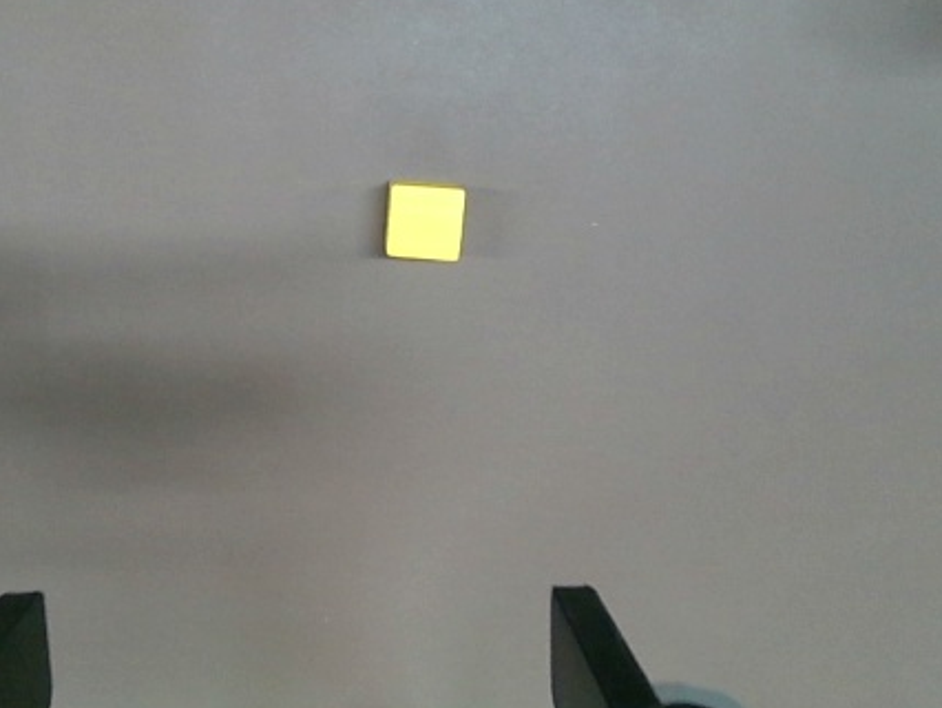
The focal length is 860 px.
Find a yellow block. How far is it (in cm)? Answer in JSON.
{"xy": [423, 211], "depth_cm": 57.8}
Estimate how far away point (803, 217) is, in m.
0.619
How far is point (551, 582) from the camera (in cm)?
68.0
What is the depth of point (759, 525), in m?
0.667
